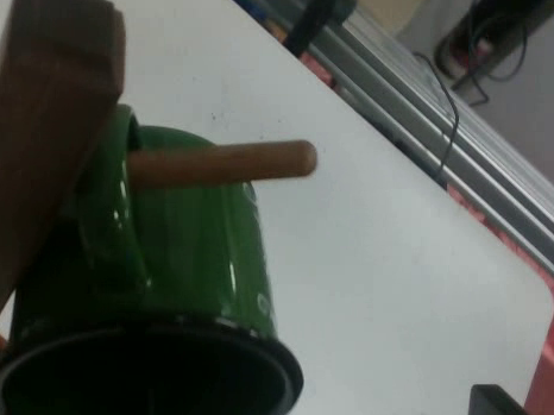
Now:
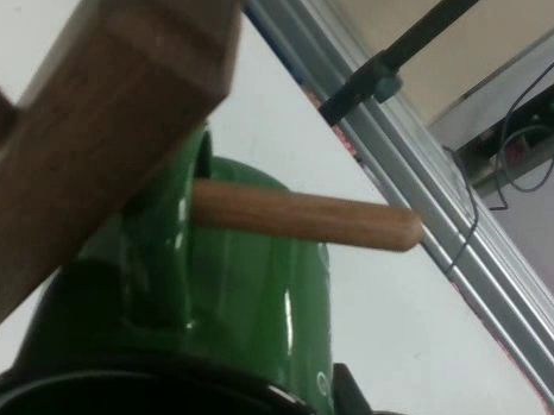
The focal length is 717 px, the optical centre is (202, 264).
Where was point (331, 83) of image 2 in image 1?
[292, 12]
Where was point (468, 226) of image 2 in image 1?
[451, 126]
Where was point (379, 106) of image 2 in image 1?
[343, 25]
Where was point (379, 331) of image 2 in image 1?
[375, 242]
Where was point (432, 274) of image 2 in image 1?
[418, 179]
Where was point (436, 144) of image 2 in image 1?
[407, 51]
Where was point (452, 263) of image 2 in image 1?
[441, 164]
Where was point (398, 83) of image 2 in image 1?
[354, 1]
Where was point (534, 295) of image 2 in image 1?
[525, 179]
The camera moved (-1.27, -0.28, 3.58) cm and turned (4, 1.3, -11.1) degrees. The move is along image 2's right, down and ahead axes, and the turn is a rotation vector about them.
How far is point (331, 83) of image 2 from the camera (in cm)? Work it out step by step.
In image 1: (292, 12)
Lens distortion: small
With the camera's turn undone = (292, 12) rotated by (-4, -1.3, 11.1) degrees = (315, 87)
Disparity in x = 315 - 331 = -16 px
Pixels from centre = 315 - 202 = 113 px
Depth = (focal length × move right - pixels from centre × move ahead) / disparity = (717 × (-1.27) - 113 × 3.58) / (-16) = (-910.59 - 404.54) / (-16) = -1315.13 / (-16) = 82.2 cm
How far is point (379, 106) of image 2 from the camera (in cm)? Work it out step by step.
In image 1: (343, 25)
Lens distortion: small
With the camera's turn undone = (343, 25) rotated by (-4, -1.3, 11.1) degrees = (361, 109)
Disparity in x = 361 - 379 = -18 px
Pixels from centre = 361 - 202 = 159 px
Depth = (focal length × move right - pixels from centre × move ahead) / disparity = (717 × (-1.27) - 159 × 3.58) / (-18) = (-910.59 - 569.22) / (-18) = -1479.81 / (-18) = 82.2 cm
